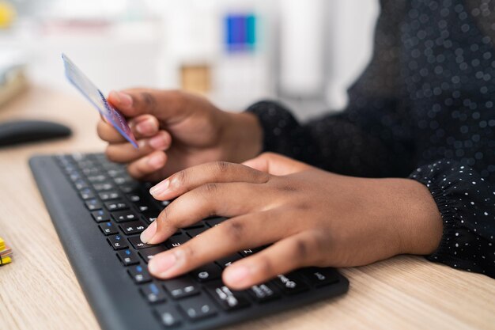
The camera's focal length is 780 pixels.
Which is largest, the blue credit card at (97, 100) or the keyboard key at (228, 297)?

The blue credit card is the bigger object.

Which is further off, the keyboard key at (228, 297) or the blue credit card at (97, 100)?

Looks like the blue credit card.

